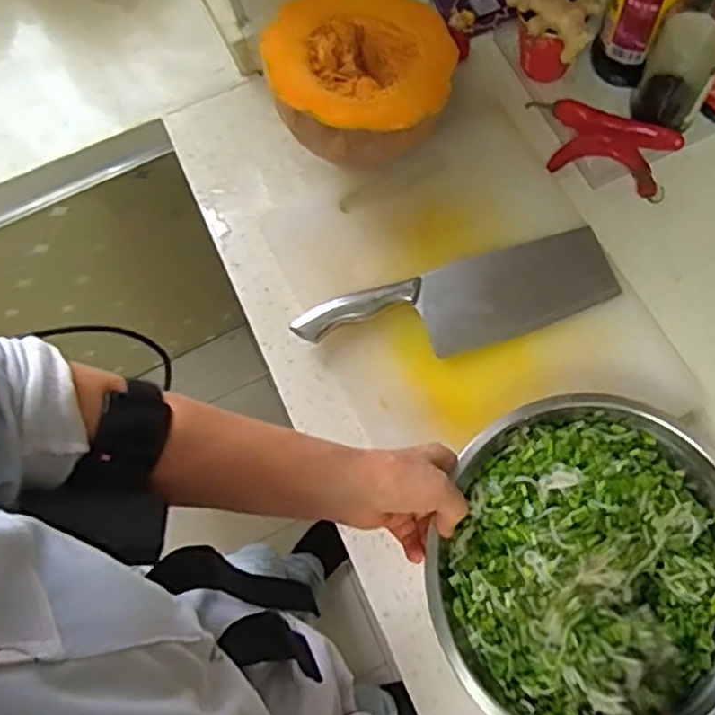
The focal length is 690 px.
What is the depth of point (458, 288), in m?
0.632
